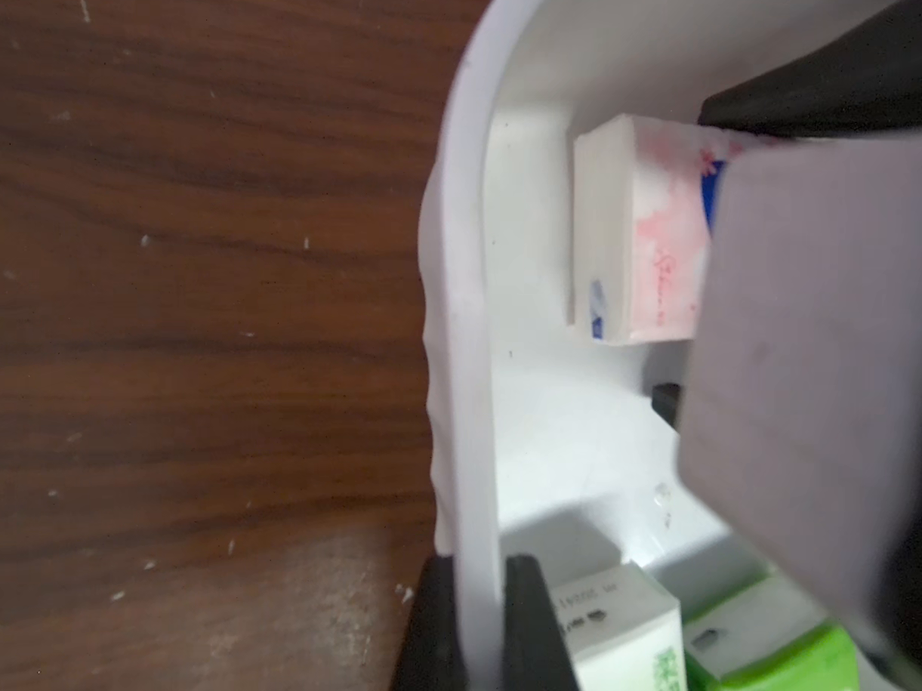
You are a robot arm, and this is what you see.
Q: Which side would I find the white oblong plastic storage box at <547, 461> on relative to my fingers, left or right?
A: Right.
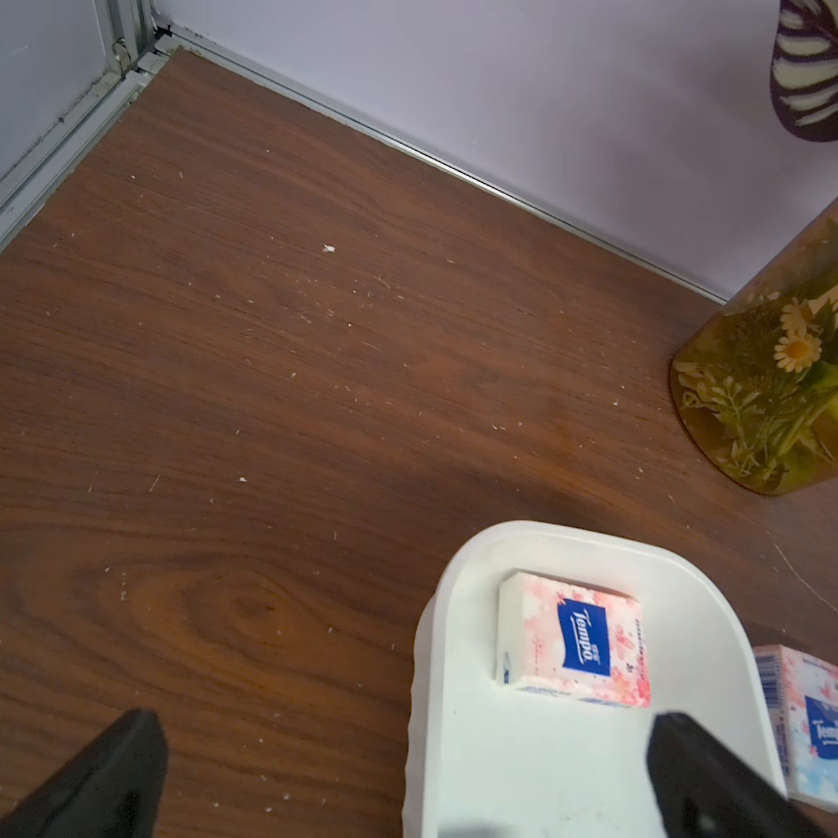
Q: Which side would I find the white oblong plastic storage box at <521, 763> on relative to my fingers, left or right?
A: Right.
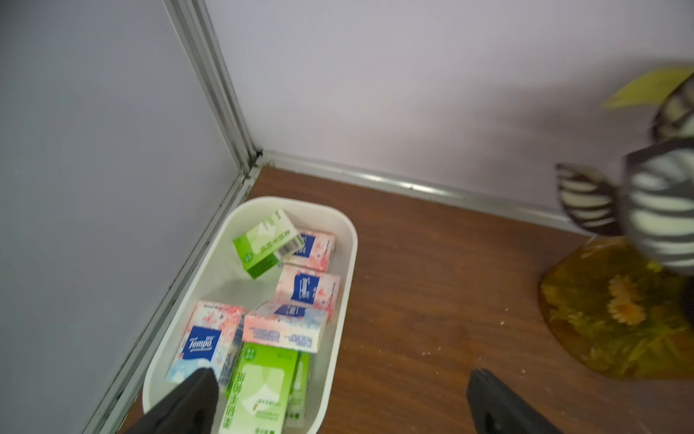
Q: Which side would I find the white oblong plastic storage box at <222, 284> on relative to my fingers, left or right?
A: Left.
